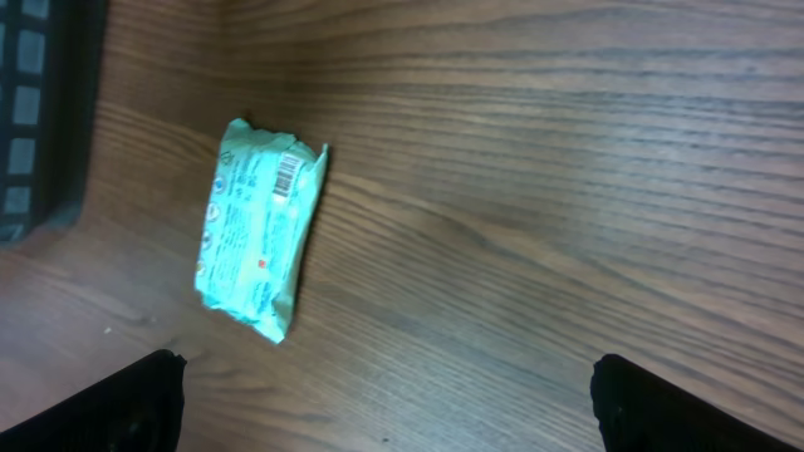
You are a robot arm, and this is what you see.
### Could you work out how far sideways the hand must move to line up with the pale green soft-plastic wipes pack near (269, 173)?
0.080 metres left

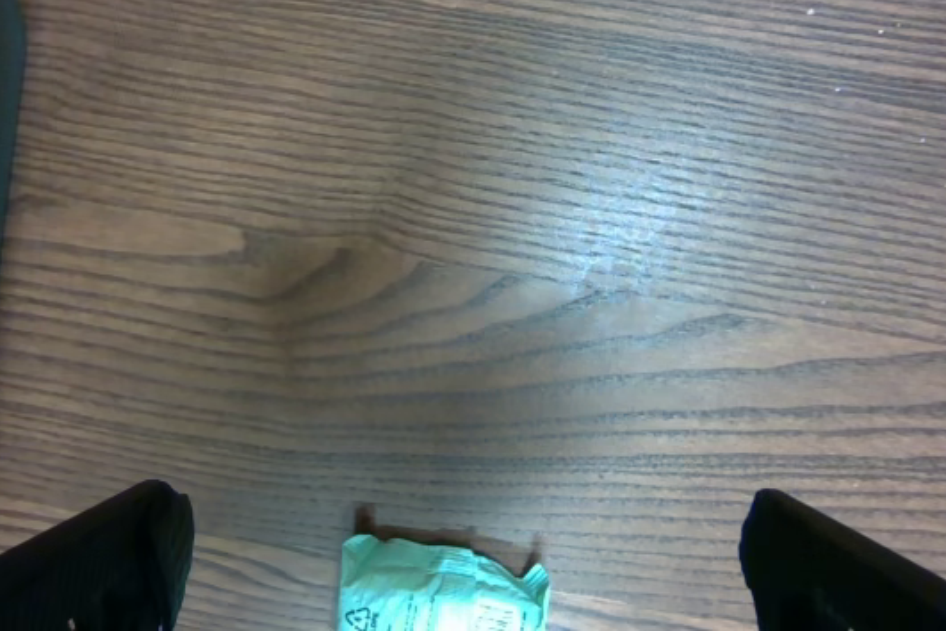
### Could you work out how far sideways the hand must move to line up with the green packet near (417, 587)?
0.014 metres left

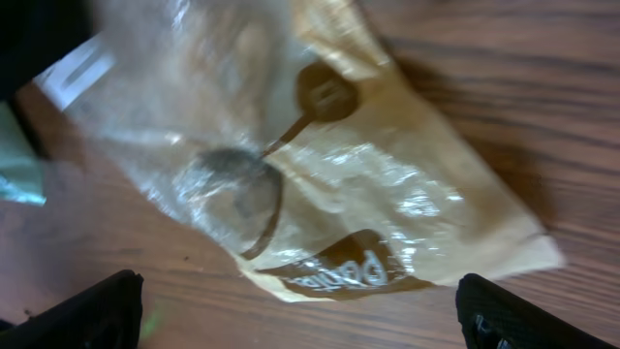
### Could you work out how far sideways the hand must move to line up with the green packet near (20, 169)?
0.169 metres left

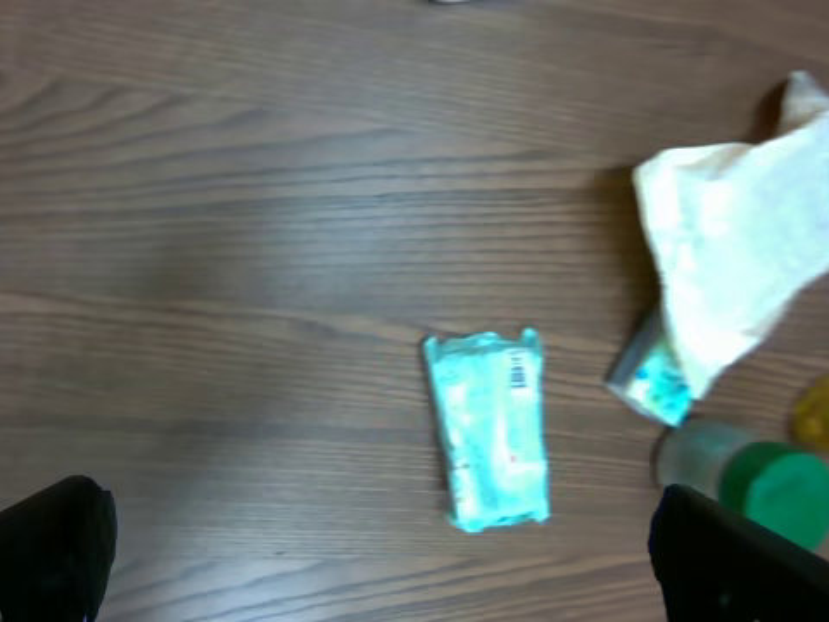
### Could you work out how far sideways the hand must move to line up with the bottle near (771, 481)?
0.238 metres right

